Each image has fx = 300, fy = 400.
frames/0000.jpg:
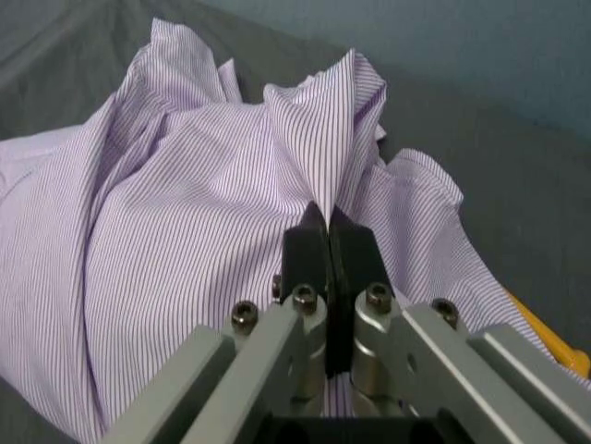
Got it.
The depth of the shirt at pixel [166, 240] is 0.15 meters.
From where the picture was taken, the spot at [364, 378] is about 0.09 meters away.
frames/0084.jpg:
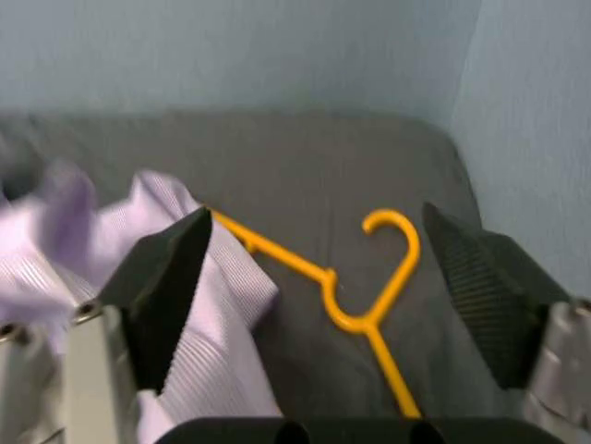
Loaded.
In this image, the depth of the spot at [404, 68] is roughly 0.40 meters.
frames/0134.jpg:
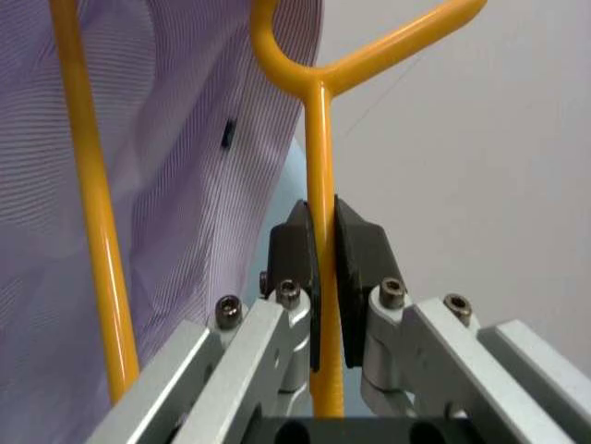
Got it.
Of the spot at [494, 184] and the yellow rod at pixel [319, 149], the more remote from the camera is the spot at [494, 184].
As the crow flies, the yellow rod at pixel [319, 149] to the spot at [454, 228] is 0.54 meters.
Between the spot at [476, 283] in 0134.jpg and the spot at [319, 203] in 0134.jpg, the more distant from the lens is the spot at [476, 283] in 0134.jpg.
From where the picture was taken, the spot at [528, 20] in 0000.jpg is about 0.30 meters away.
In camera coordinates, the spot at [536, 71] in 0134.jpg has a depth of 0.54 meters.
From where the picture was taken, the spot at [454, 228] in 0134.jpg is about 0.57 meters away.
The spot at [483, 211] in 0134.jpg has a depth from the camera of 0.56 meters.
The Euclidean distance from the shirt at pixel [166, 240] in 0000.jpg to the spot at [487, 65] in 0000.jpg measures 0.36 meters.
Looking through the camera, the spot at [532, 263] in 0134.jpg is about 0.54 meters away.
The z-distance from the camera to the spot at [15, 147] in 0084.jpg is 0.47 meters.
